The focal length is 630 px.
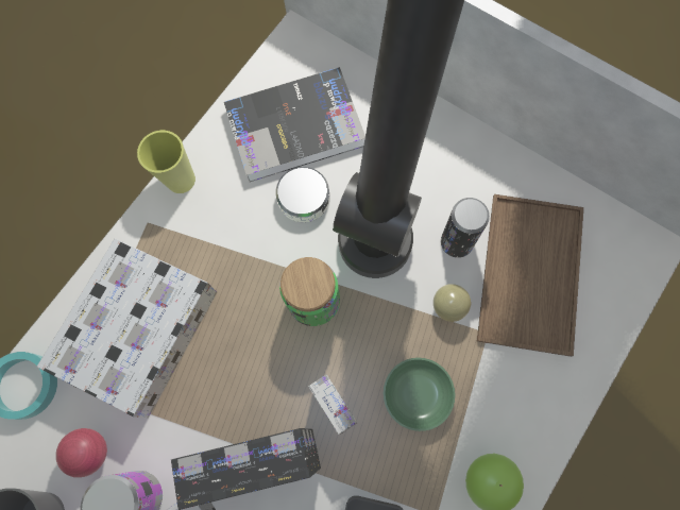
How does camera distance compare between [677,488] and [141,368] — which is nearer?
[141,368]

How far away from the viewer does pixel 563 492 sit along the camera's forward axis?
5.381 ft

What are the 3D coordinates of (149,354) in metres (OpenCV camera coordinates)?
(-0.270, 0.141, 0.898)

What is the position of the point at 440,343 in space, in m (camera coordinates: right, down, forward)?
(0.153, 0.135, 0.953)

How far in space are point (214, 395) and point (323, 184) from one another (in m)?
0.364

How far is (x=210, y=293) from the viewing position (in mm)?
960

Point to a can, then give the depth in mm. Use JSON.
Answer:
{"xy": [303, 194], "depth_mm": 990}

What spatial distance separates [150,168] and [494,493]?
681 mm

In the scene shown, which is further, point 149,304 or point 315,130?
point 315,130

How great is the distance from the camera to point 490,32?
84.9 centimetres

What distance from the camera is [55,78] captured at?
202.8cm

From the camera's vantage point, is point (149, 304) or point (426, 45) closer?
point (426, 45)

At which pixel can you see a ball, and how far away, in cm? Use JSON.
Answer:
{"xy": [81, 453], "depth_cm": 86.6}

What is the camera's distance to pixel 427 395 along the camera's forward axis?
92.9cm

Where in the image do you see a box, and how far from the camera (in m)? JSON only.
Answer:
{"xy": [129, 329], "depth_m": 0.908}

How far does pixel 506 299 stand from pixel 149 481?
58.2 cm

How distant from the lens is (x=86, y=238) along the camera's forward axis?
1.877 m

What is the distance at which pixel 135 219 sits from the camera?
1.025m

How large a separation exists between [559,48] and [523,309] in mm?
384

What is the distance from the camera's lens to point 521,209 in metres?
1.004
